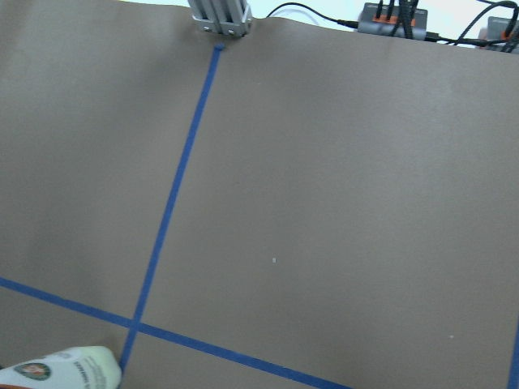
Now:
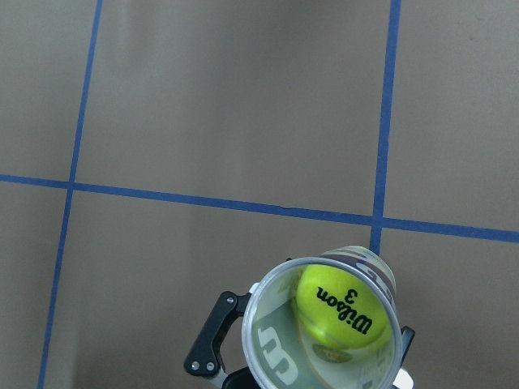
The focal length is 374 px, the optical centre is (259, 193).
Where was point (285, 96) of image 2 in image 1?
[88, 196]
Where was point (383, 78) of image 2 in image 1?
[167, 199]
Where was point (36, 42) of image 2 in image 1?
out of view
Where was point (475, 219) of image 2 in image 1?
[211, 335]
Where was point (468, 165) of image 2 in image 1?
[215, 288]
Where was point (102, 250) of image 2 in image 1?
out of view
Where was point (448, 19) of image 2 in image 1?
[224, 162]
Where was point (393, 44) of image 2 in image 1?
[181, 172]
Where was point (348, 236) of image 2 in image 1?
[112, 334]
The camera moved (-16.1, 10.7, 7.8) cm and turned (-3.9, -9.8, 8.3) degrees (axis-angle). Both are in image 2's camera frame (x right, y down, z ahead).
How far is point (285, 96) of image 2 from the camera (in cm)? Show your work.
Match in image 1: (88, 196)
Lens distortion: small
With the camera's turn undone = (88, 196) rotated by (3.9, 9.8, -8.3) degrees = (161, 190)
Disparity in x = 161 - 285 = -124 px
Pixels from centre = 161 - 259 = -98 px
Depth = (focal length * move right - pixels from centre * move ahead) / disparity = (374 * (-16.1) - (-98) * 7.8) / (-124) = (-6021.4 - (-764.4)) / (-124) = -5257 / (-124) = 42.4 cm
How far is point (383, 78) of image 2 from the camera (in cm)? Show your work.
Match in image 1: (167, 199)
Lens distortion: small
With the camera's turn undone = (167, 199) rotated by (3.9, 9.8, -8.3) degrees = (232, 182)
Disparity in x = 232 - 383 = -151 px
Pixels from centre = 232 - 259 = -27 px
Depth = (focal length * move right - pixels from centre * move ahead) / disparity = (374 * (-16.1) - (-27) * 7.8) / (-151) = (-6021.4 - (-210.6)) / (-151) = -5810.8 / (-151) = 38.5 cm
